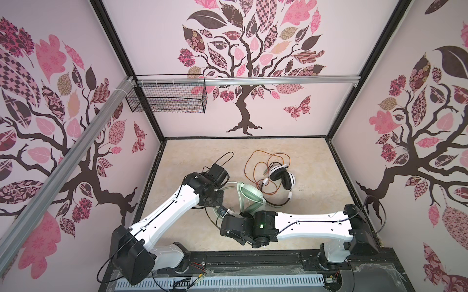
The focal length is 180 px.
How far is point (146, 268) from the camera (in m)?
0.435
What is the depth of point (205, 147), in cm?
118.9
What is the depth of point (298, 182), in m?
1.014
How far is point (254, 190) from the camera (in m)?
0.730
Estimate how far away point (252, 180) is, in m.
1.020
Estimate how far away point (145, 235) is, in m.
0.411
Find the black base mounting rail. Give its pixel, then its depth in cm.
(231, 262), 77.2 cm
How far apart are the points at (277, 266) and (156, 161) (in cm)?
93.2
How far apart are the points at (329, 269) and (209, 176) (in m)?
0.559
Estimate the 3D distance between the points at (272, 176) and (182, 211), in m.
0.583
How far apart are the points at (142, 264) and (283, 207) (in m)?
0.673
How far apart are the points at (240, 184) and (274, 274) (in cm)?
39.9
